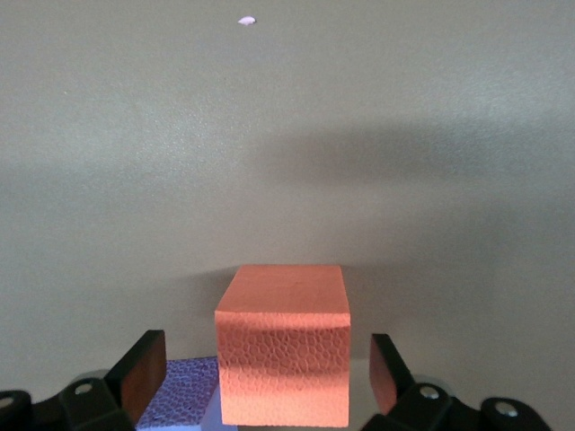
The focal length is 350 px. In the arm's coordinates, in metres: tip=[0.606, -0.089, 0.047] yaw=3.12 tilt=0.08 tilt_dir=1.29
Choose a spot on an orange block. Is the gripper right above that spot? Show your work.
Orange block: at (285, 355)
Going straight down, the gripper lands at: (268, 350)
Error right in the image: about 0.008 m
Error up in the image: about 0.002 m
Image right, in the arm's axes = (cos(yaw), sin(yaw)) = (cos(3.12), sin(3.12)) = (-1.000, 0.022)
Image up, in the arm's axes = (-sin(yaw), cos(yaw)) = (-0.022, -1.000)
Move = error right * image right + error up * image up = 0.008 * (-1.000, 0.022) + 0.002 * (-0.022, -1.000) = (-0.008, -0.002) m
Goal = tip + move = (0.606, -0.089) + (-0.008, -0.002) = (0.598, -0.091) m
Distance to move = sqrt((-0.008)^2 + (-0.002)^2) = 0.008 m
Lined up (within 0.02 m)? 0.008 < 0.02, so yes
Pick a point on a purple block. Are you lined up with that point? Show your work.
Purple block: at (181, 391)
Going straight down, the gripper lands at: (268, 350)
Error right in the image: about -0.054 m
Error up in the image: about -0.041 m
Image right, in the arm's axes = (cos(yaw), sin(yaw)) = (cos(3.12), sin(3.12)) = (-1.000, 0.022)
Image up, in the arm's axes = (-sin(yaw), cos(yaw)) = (-0.022, -1.000)
Move = error right * image right + error up * image up = -0.054 * (-1.000, 0.022) + (-0.041) * (-0.022, -1.000) = (0.055, 0.040) m
Goal = tip + move = (0.606, -0.089) + (0.055, 0.040) = (0.661, -0.049) m
Distance to move = sqrt(0.055^2 + 0.040^2) = 0.068 m
Lined up (within 0.02 m)? 0.068 >= 0.02, so no
